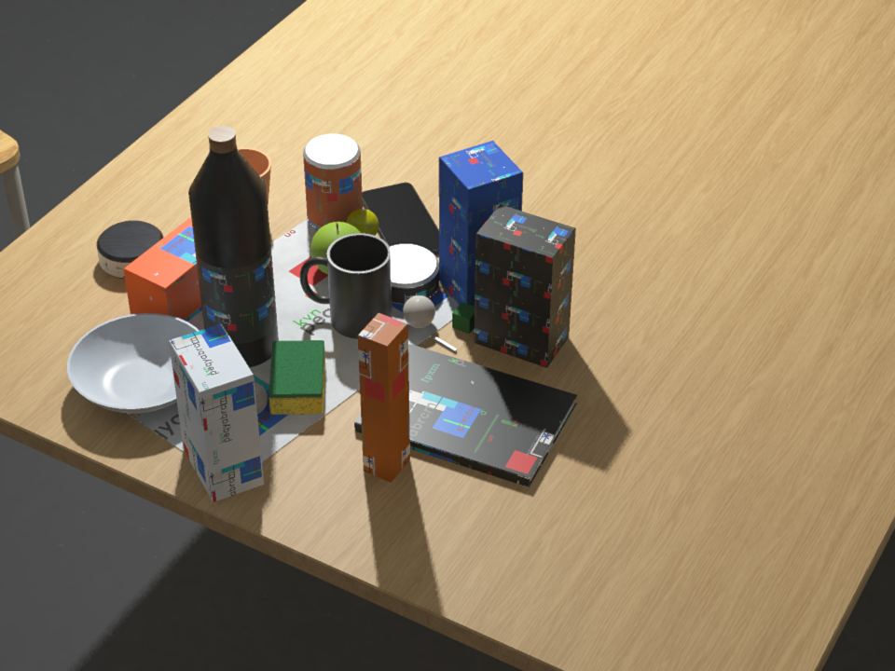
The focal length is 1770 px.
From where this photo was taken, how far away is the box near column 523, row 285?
About 6.8 feet
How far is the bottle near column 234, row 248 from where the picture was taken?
About 6.6 feet
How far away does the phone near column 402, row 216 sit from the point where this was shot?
About 7.7 feet
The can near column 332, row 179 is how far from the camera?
About 7.4 feet
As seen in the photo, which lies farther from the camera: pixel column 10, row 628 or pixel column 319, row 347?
Pixel column 10, row 628
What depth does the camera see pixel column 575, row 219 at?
About 7.7 feet
